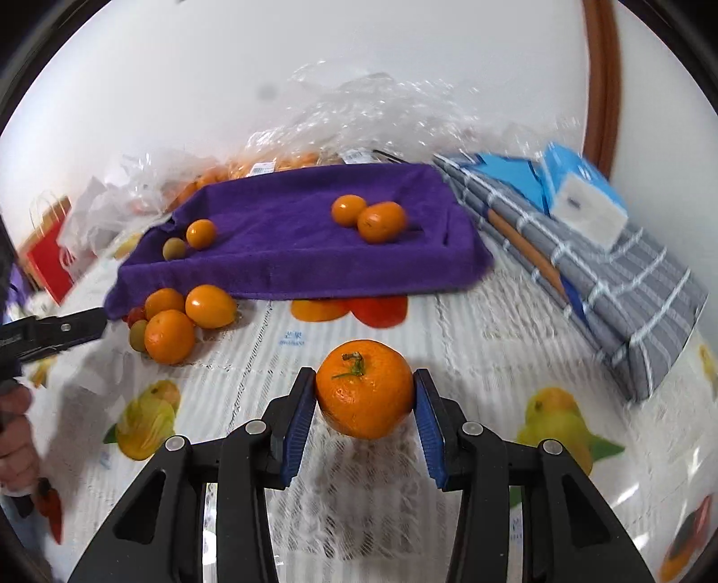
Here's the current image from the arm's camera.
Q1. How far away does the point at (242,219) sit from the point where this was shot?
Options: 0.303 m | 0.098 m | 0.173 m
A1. 0.303 m

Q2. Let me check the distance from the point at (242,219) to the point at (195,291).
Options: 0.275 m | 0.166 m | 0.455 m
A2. 0.166 m

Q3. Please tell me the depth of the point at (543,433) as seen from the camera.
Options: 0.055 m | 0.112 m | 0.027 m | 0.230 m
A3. 0.112 m

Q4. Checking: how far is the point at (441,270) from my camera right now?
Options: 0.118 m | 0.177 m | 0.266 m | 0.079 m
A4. 0.177 m

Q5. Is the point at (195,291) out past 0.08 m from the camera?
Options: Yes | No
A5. Yes

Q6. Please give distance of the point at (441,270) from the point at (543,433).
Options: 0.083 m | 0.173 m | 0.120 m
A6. 0.120 m

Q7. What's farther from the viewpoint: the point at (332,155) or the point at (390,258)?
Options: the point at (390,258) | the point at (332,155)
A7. the point at (332,155)

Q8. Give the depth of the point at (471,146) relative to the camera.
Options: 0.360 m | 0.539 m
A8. 0.360 m

